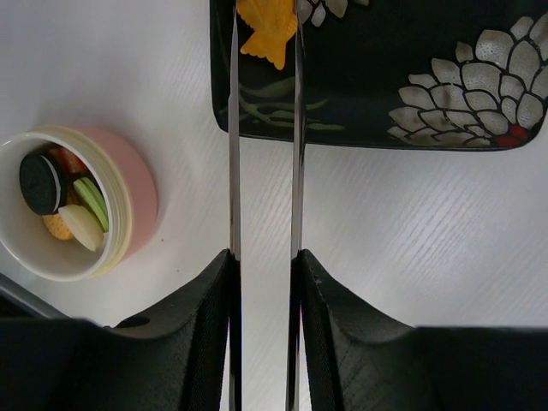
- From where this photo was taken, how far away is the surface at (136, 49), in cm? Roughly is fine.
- Maybe 25 centimetres.
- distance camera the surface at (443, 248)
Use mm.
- Looks like 231 millimetres.
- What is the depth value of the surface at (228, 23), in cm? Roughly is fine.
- 21 centimetres or so.
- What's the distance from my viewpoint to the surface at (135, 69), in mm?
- That's 250 millimetres.
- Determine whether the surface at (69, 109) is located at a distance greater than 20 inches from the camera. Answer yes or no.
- no
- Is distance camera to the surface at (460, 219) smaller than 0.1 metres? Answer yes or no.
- no
